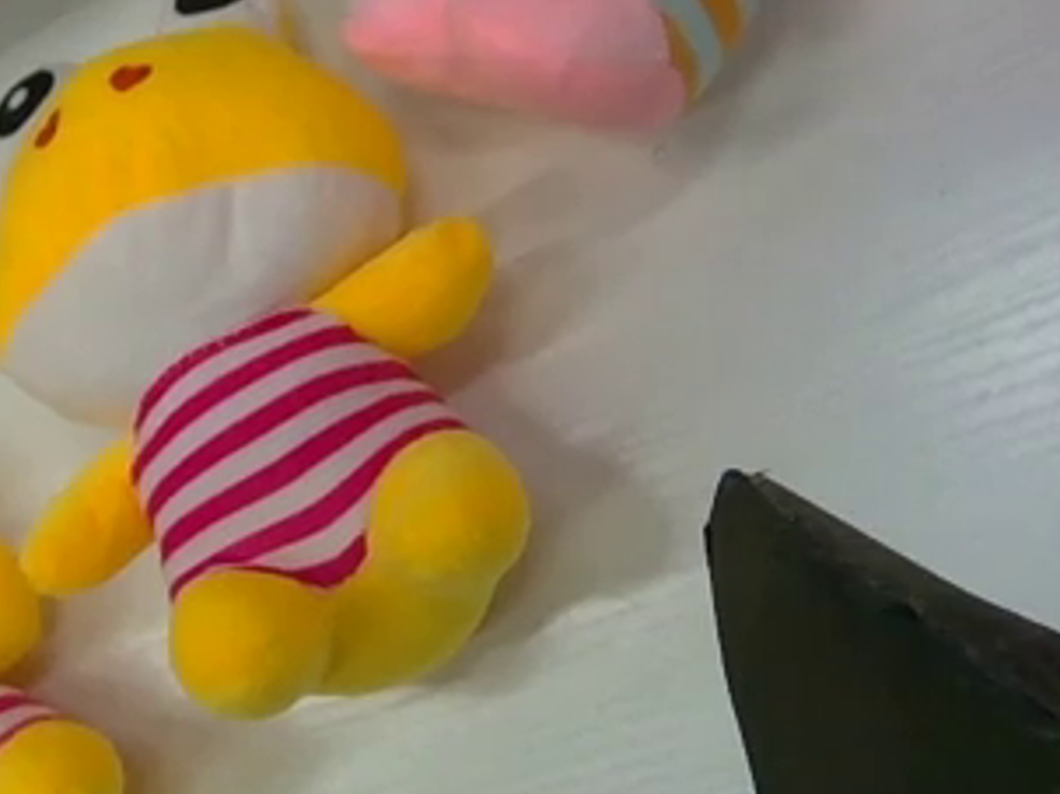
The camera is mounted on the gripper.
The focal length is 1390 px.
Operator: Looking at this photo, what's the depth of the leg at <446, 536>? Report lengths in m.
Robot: 0.297m
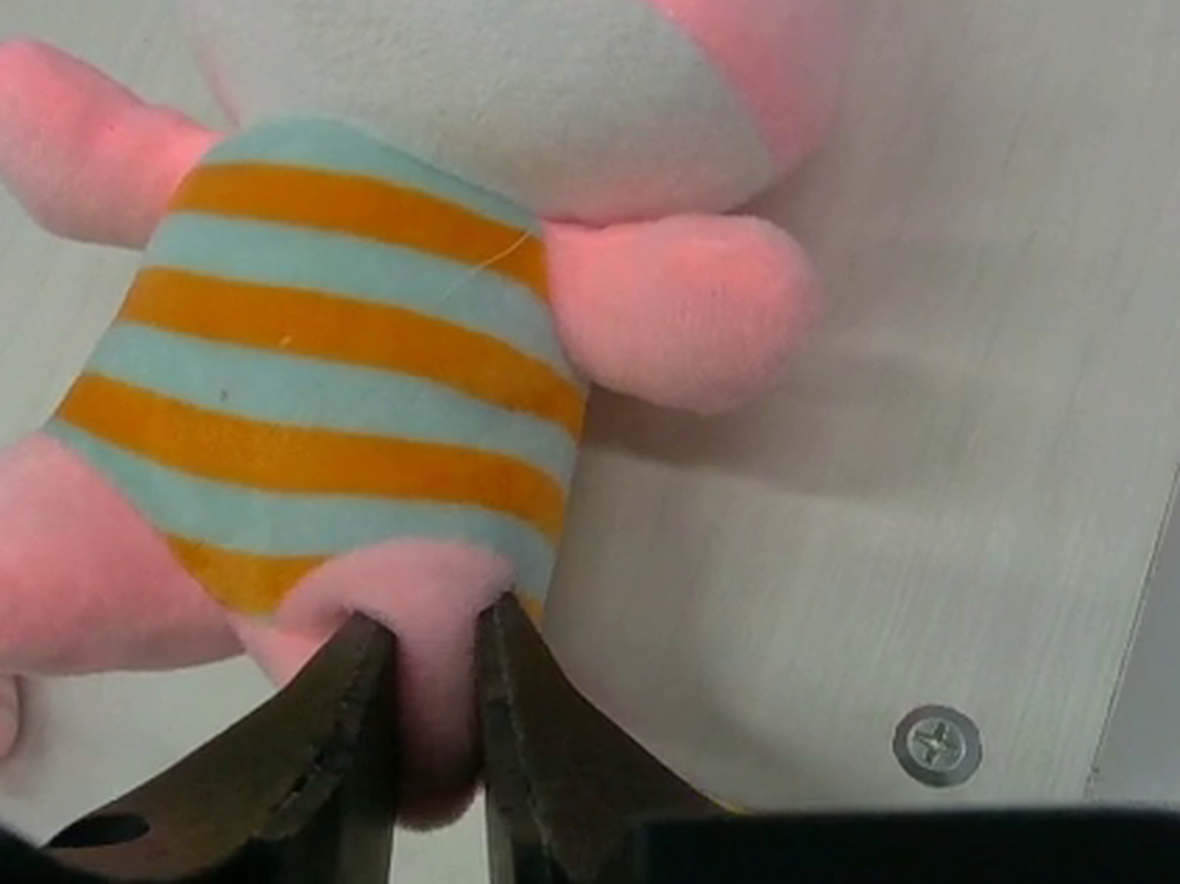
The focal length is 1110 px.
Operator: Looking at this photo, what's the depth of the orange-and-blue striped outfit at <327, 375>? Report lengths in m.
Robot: 0.137m
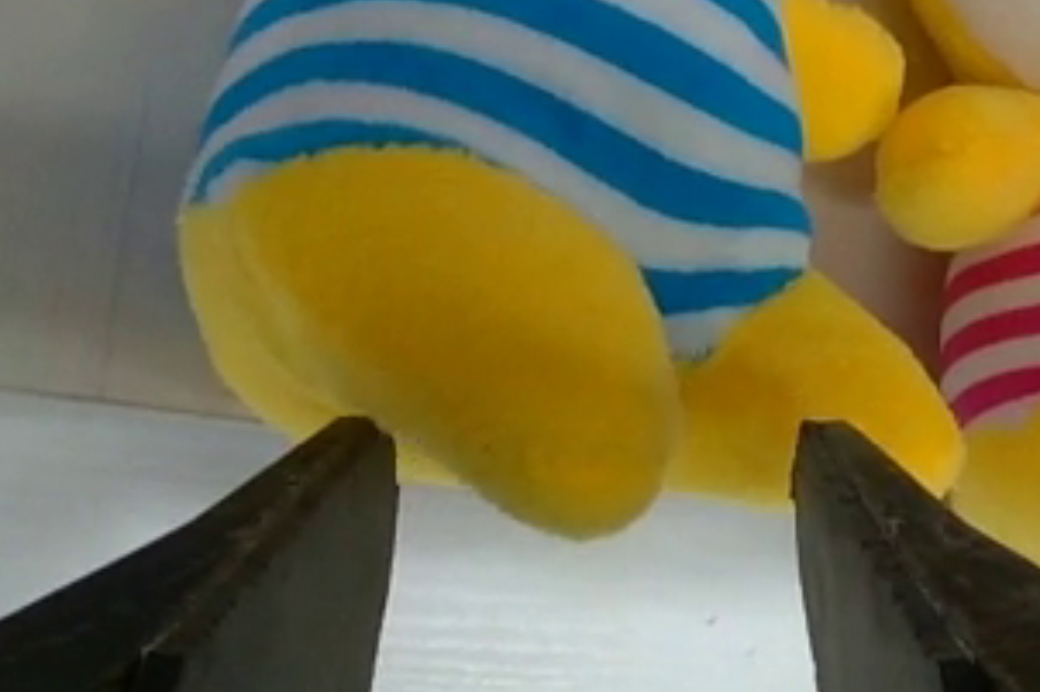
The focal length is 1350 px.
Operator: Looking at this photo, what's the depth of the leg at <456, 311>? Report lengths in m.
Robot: 0.136m
